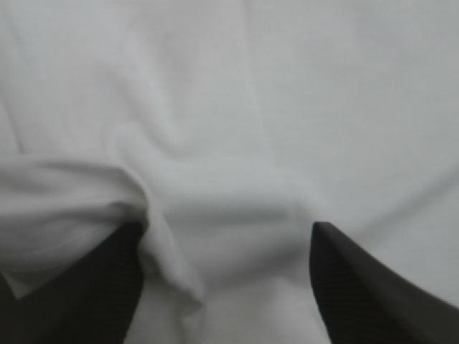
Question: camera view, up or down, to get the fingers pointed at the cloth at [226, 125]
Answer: up

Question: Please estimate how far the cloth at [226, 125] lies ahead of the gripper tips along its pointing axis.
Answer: roughly 29 mm

